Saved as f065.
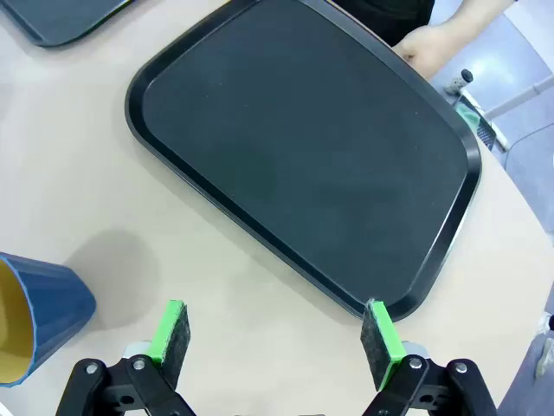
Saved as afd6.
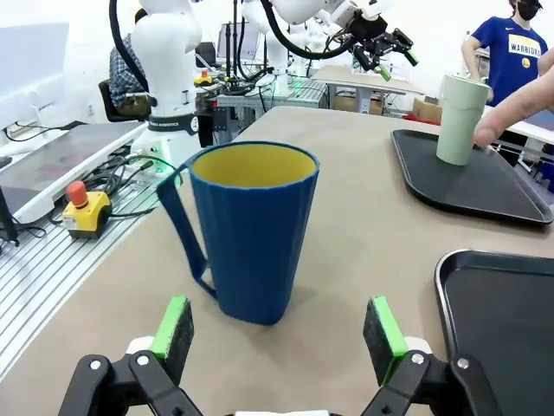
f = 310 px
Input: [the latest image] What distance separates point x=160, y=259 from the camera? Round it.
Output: About 29 cm.
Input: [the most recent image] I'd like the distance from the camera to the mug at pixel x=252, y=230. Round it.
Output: About 17 cm.
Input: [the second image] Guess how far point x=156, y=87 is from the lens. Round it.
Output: About 64 cm.
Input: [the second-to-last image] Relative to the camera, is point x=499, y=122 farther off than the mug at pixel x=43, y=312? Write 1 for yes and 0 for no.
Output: 1
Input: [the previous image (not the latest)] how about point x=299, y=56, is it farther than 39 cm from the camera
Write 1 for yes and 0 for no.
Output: 0
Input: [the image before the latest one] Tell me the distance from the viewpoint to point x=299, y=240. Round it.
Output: About 27 cm.
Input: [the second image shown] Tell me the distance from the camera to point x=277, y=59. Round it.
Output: About 162 cm.
